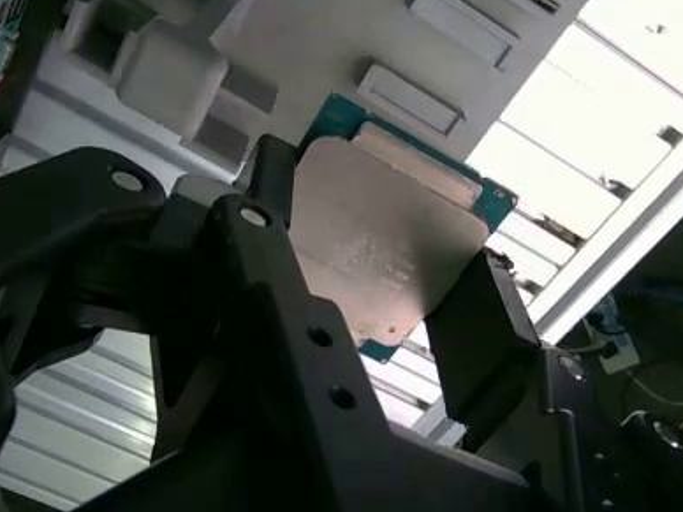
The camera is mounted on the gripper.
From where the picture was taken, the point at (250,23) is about 352 mm away.
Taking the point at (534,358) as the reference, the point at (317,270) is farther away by 24 mm.
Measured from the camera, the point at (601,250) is 425 mm away.
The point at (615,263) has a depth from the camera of 429 mm.
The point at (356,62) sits 361 mm from the camera.
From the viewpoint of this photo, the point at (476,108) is 372 mm away.
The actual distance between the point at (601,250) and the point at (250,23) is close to 245 mm.
